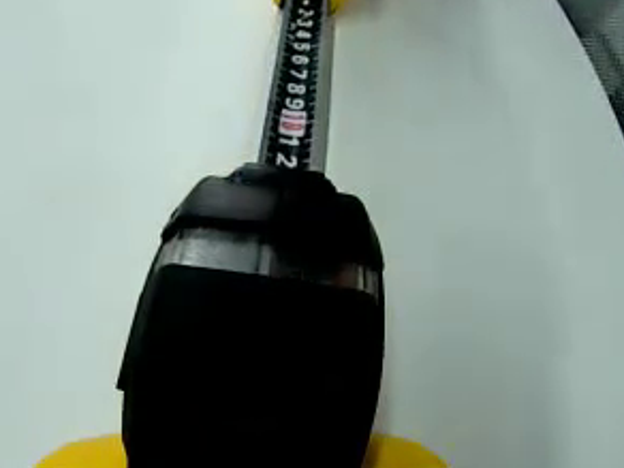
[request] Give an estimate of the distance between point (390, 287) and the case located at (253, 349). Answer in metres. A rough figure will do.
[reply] 0.11 metres
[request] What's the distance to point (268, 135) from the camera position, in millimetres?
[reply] 185 millimetres
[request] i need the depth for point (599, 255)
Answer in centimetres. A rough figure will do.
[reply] 19 centimetres
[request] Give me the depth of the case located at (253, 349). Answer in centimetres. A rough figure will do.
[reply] 6 centimetres
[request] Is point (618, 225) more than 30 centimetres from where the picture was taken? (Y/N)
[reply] N
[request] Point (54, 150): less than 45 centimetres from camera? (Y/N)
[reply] Y
